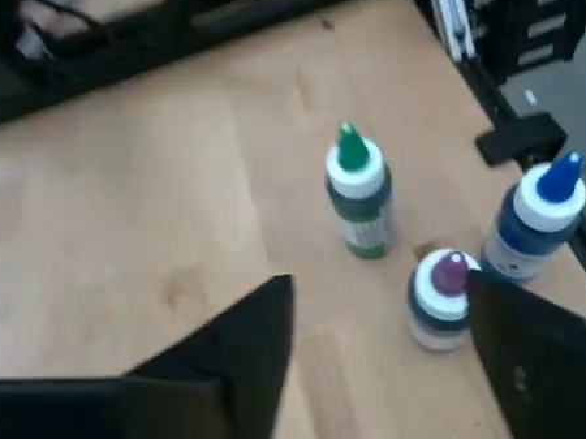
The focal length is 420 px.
If I tell a helper to swap the blue-tipped bottle at pixel [544, 202] with the green-tipped bottle at pixel [358, 183], in which direction would they carry the blue-tipped bottle at pixel [544, 202] across the image, left or right? left
From the camera's view, which of left or right makes the statement 'the blue-tipped bottle at pixel [544, 202] lies to the ___ of the green-tipped bottle at pixel [358, 183]' untrue? left
